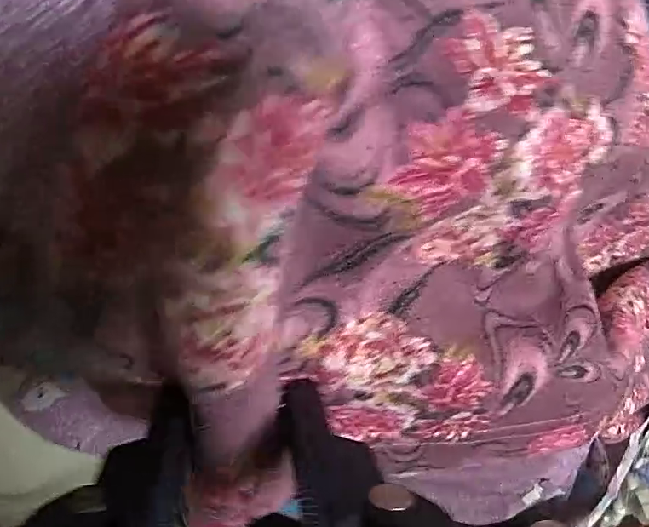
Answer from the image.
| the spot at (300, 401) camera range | 4.3 inches |
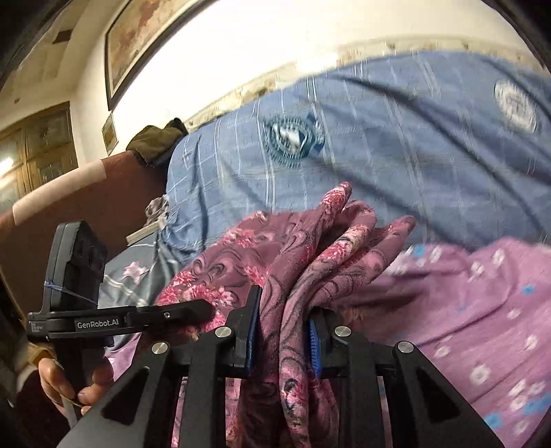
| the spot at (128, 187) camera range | 25.6 inches |
